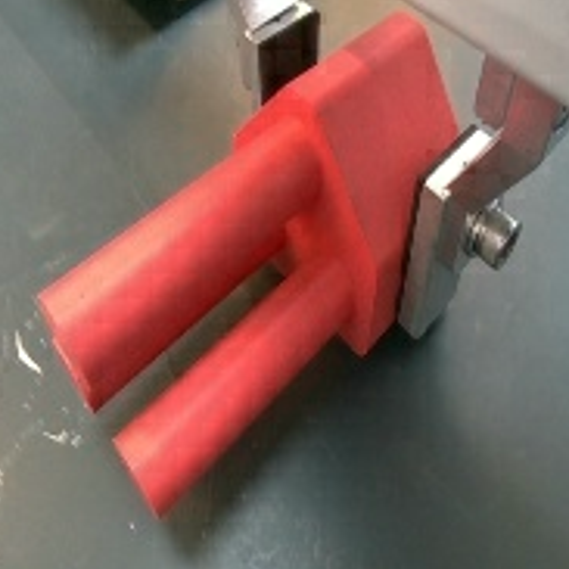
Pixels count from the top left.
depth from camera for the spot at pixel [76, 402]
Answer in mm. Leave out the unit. 141
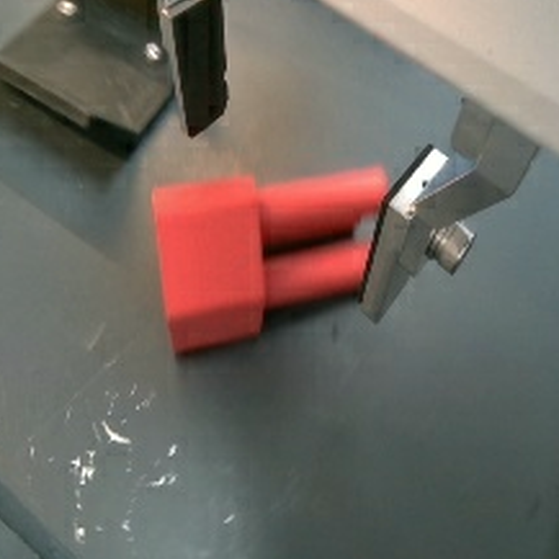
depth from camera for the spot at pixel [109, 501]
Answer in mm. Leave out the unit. 158
